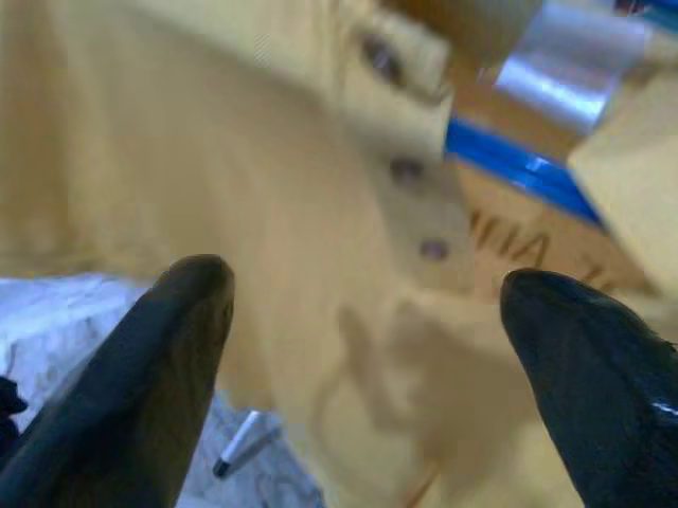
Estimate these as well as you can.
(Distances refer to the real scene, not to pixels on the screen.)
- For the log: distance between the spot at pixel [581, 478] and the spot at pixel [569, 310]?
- The distance is about 2.8 cm.
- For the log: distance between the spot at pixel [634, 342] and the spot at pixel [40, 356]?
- The distance is about 122.8 cm.
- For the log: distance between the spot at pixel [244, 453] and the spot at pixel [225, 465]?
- The distance is about 4.3 cm.
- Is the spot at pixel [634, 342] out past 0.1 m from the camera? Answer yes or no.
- no
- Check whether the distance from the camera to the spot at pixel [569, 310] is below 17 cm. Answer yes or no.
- yes
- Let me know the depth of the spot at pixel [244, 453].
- I'd estimate 89.8 cm.
